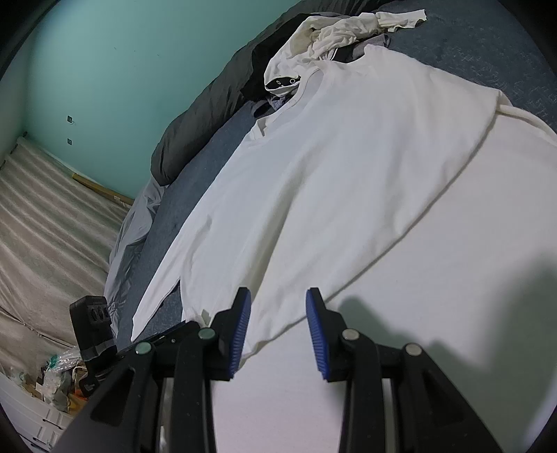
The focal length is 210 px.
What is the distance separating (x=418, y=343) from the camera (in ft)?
0.257

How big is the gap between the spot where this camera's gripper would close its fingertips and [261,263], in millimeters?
73

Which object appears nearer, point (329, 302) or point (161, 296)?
point (329, 302)

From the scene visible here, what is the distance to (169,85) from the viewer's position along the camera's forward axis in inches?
34.50

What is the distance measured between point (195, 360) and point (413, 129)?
0.652 ft

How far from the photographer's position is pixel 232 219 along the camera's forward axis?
29.1 centimetres

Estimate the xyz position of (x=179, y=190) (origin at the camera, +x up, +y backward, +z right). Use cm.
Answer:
(21.2, -83.9, -42.9)

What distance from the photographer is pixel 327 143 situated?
7.91 inches

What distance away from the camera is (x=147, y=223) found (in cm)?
112.5

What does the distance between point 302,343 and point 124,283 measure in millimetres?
1189

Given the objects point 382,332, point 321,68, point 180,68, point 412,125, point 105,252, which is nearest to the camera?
point 382,332

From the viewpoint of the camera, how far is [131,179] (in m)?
1.516

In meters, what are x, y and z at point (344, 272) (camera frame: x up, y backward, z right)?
(-0.021, -0.130, 0.042)

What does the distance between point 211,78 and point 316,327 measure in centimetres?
124.7

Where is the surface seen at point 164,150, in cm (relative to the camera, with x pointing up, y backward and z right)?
(48.7, -98.3, -62.3)

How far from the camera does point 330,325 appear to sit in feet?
0.289

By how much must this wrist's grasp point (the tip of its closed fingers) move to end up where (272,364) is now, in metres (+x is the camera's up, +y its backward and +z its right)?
(-0.055, -0.008, -0.005)

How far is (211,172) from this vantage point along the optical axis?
0.546 meters

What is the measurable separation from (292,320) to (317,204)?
0.309 feet

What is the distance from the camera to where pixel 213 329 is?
86 mm

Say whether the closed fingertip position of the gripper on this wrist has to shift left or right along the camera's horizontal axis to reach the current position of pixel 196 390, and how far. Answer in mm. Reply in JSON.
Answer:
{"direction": "left", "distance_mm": 26}

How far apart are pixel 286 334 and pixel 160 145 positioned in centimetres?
124.7

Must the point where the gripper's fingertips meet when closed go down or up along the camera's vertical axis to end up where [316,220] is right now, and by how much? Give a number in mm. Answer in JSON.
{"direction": "up", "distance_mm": 52}

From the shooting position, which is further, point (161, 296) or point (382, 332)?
point (161, 296)

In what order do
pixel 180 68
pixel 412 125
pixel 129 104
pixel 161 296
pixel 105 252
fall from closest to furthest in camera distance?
pixel 412 125
pixel 161 296
pixel 180 68
pixel 129 104
pixel 105 252

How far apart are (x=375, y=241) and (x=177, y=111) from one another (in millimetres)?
1376
